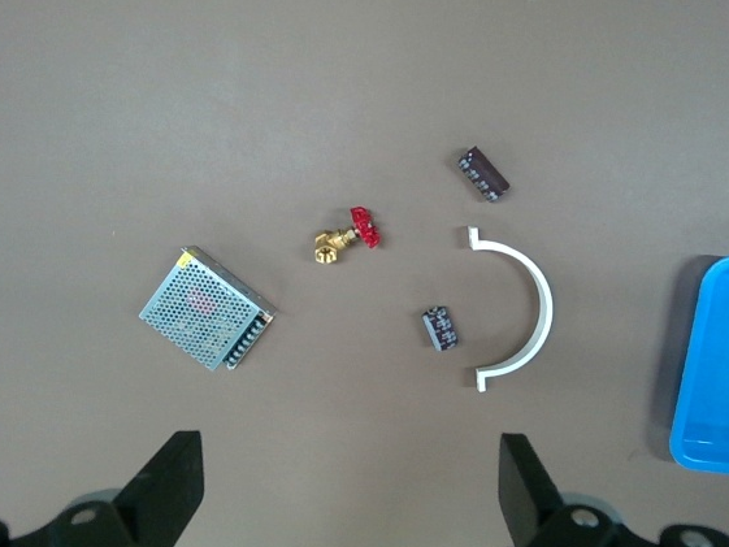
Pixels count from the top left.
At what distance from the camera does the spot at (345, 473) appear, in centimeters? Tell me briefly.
About 65.1 cm.
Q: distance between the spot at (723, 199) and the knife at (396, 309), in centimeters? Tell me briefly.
I don't see any knife in this image.
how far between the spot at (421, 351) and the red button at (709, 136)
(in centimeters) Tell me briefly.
This photo doesn't show any red button.
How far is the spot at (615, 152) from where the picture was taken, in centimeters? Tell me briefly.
Estimated at 57.4 cm.
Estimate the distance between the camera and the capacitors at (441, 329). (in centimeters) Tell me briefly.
The camera is 59.0 cm from the capacitors at (441, 329).
